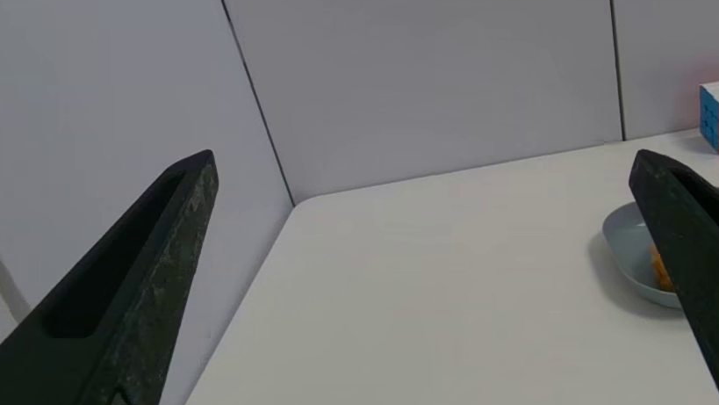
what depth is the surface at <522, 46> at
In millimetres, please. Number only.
593
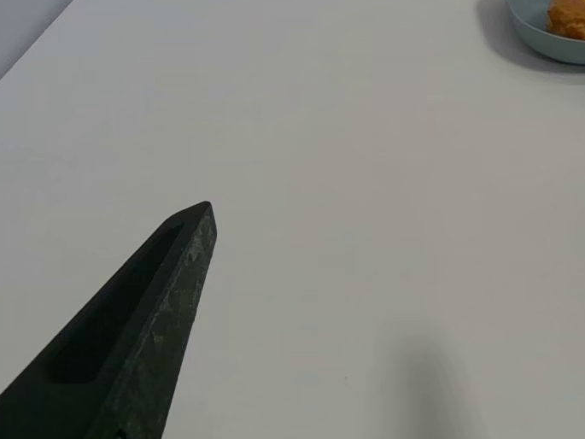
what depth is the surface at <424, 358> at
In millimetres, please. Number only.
191
